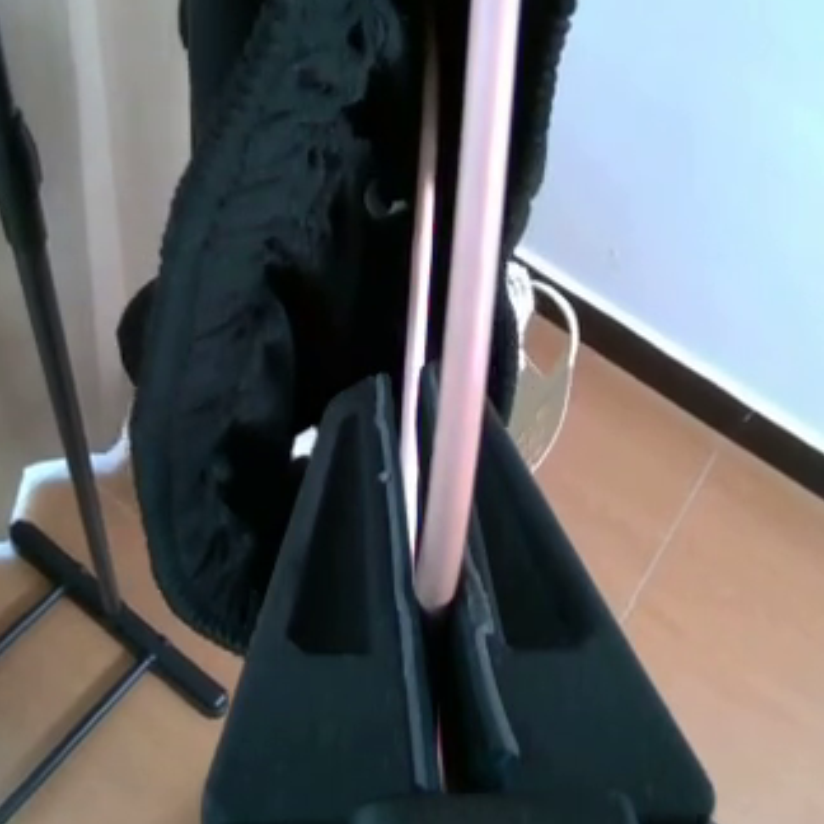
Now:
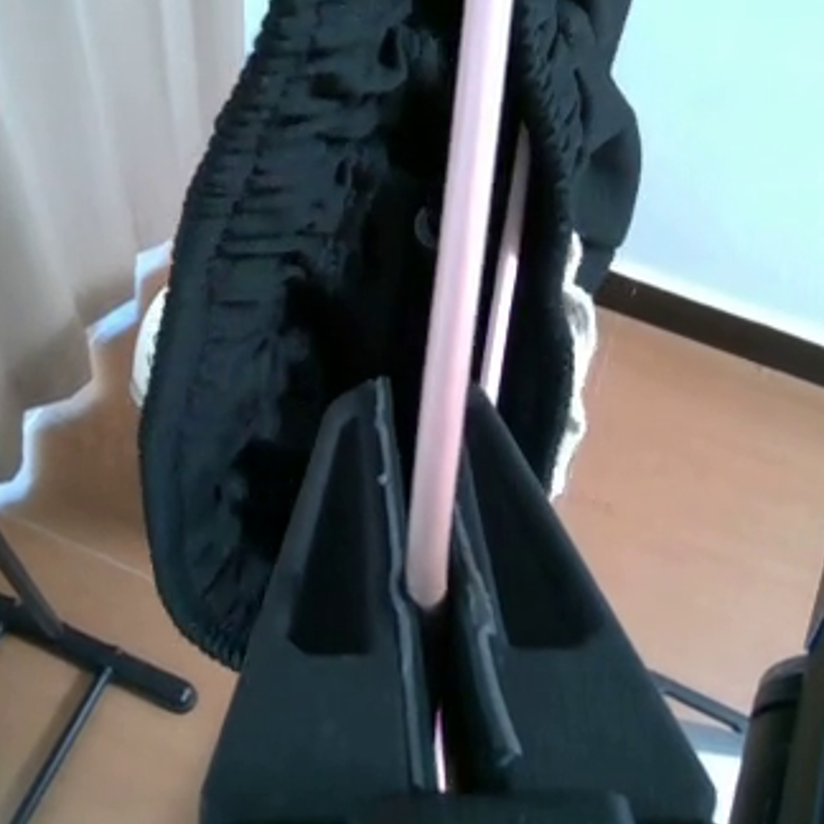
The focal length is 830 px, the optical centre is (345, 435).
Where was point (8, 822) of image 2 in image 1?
[26, 777]
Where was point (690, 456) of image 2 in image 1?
[769, 596]
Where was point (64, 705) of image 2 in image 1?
[103, 679]
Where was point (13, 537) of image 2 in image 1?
[105, 509]
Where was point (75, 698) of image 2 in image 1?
[114, 674]
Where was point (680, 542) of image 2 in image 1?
[741, 681]
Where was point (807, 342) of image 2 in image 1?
out of view
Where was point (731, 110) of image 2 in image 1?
out of view
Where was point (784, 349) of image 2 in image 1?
out of view
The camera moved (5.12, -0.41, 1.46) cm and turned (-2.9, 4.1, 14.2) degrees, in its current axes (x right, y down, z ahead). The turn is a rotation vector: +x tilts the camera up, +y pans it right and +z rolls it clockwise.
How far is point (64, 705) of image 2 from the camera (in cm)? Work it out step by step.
Same point in image 1: (103, 679)
Lens distortion: small
Without the rotation = (103, 679) rotated by (2.9, -4.1, -14.2) degrees = (105, 698)
Parallax in x = 105 - 64 = 41 px
Pixels from centre = 105 - 345 = -240 px
Depth = (focal length × move right - pixels from centre × move ahead) / parallax = (830 × 5.12 - (-240) × 1.46) / 41 = (4249.6 - (-350.4)) / 41 = 4600 / 41 = 112.2 cm
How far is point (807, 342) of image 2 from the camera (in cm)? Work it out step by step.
Same point in image 1: out of view, so can't triangulate
Depth ≈ 133.7 cm
